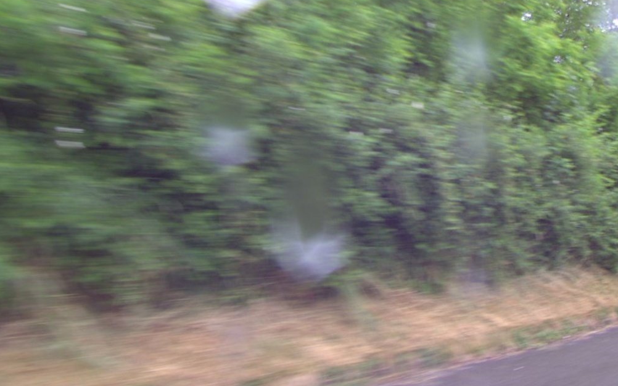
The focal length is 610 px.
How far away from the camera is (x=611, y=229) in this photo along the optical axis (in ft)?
31.7

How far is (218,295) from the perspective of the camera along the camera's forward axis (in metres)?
5.32

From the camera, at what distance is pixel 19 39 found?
15.4 ft

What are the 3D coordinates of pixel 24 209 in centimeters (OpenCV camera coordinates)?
(-192, 11, 441)

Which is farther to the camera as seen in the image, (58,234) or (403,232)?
(403,232)

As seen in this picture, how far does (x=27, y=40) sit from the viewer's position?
4647 millimetres

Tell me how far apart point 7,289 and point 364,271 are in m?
3.39

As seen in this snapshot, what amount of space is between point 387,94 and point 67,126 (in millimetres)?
3638

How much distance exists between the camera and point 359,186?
20.4ft

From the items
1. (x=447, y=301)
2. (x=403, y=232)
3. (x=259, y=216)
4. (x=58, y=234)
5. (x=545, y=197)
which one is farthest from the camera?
(x=545, y=197)

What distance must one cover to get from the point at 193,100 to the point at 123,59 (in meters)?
0.65

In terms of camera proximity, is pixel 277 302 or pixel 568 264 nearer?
pixel 277 302

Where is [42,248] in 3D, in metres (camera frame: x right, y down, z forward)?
(-1.88, 0.39, 4.56)

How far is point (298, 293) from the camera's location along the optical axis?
5862mm

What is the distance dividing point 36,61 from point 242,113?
1537 mm

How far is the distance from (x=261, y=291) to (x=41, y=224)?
6.35ft

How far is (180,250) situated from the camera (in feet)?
17.4

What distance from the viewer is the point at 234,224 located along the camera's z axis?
17.5 ft

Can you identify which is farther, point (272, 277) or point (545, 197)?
point (545, 197)

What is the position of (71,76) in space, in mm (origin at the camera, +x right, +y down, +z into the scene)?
(-1706, -811, 4717)

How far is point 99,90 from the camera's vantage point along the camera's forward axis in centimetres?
500

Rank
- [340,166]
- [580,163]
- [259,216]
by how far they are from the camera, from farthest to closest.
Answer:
1. [580,163]
2. [340,166]
3. [259,216]

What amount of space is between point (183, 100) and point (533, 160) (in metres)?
4.81
